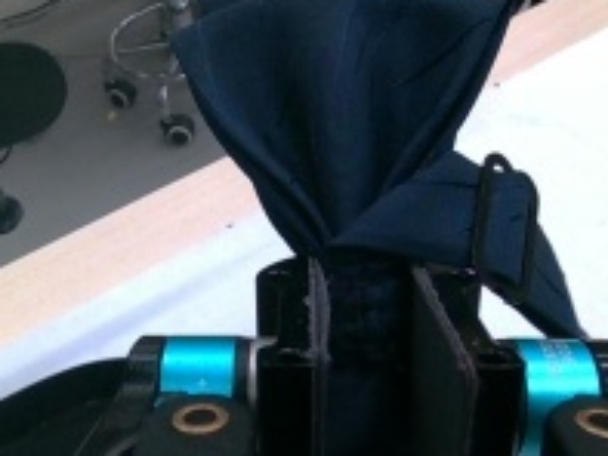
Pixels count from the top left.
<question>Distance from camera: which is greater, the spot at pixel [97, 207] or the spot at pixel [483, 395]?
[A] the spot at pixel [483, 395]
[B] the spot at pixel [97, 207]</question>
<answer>B</answer>
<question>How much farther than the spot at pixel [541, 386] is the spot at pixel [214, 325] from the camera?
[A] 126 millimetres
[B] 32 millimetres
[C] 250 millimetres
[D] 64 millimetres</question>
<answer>C</answer>
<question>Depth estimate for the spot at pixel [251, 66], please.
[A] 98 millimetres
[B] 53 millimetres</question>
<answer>A</answer>
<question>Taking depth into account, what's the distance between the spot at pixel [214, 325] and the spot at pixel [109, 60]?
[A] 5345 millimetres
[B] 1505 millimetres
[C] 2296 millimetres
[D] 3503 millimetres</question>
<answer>B</answer>
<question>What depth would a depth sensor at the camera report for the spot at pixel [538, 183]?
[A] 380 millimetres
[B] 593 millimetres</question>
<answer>A</answer>
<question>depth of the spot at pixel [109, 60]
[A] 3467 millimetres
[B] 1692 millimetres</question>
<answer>B</answer>
